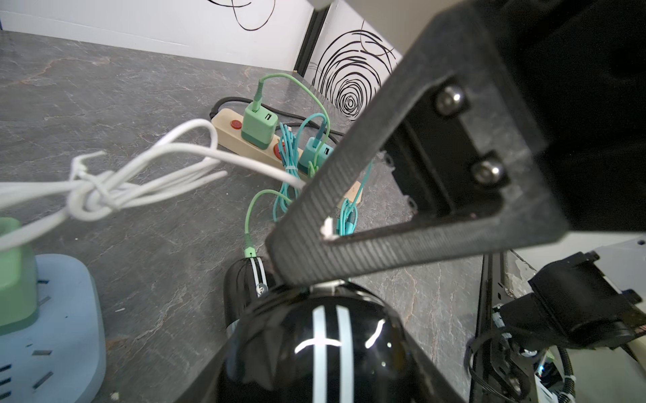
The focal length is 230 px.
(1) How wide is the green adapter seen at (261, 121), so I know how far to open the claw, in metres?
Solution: around 0.045 m
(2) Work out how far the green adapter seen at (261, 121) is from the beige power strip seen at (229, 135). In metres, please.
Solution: around 0.062 m
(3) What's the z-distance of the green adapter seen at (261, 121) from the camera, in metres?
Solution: around 0.297 m
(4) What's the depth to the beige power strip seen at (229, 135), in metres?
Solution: around 0.327 m
